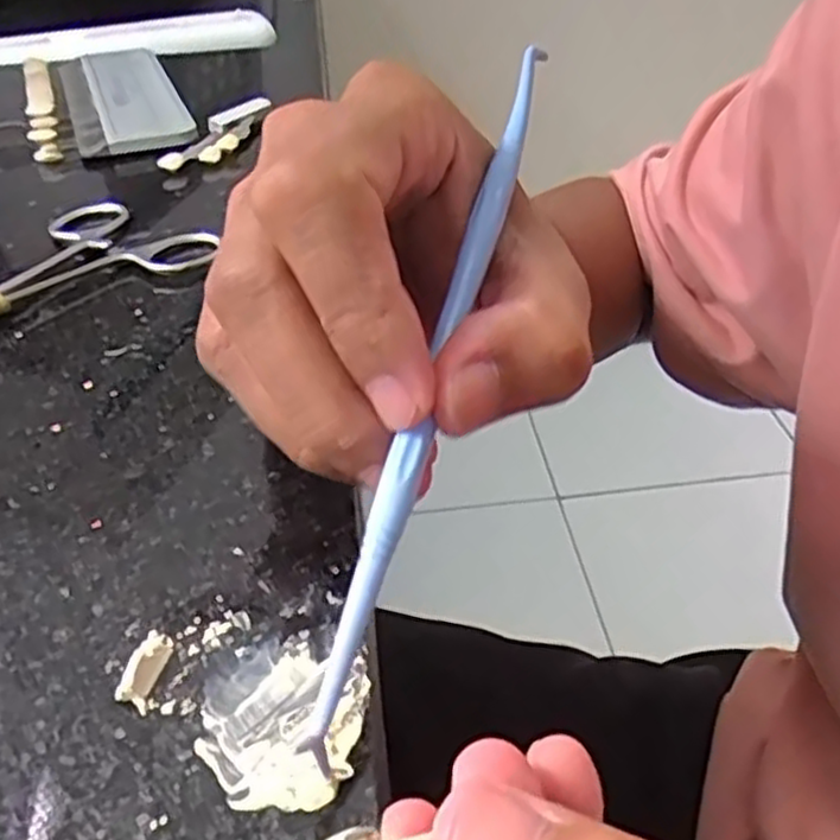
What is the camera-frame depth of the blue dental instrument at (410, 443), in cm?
16.3
